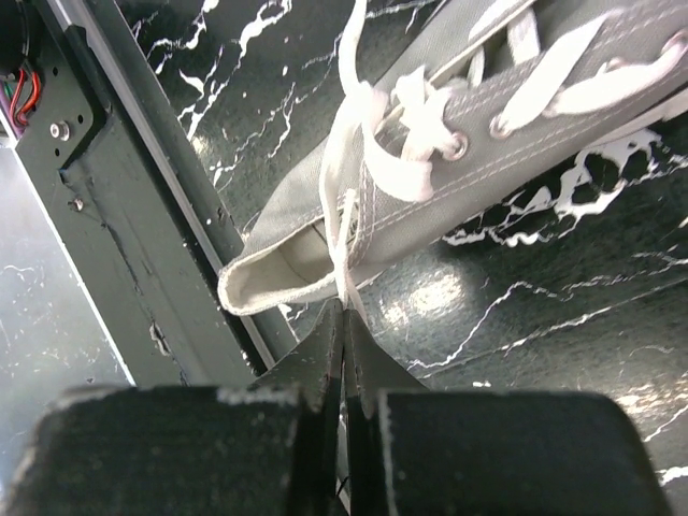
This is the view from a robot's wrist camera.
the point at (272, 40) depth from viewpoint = 0.225m
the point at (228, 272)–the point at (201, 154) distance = 0.125m
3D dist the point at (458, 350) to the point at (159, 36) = 0.259m
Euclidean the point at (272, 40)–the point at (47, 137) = 0.212m
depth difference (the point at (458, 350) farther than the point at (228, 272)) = 0.043m
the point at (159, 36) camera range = 0.260m
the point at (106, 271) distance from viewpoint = 0.322m
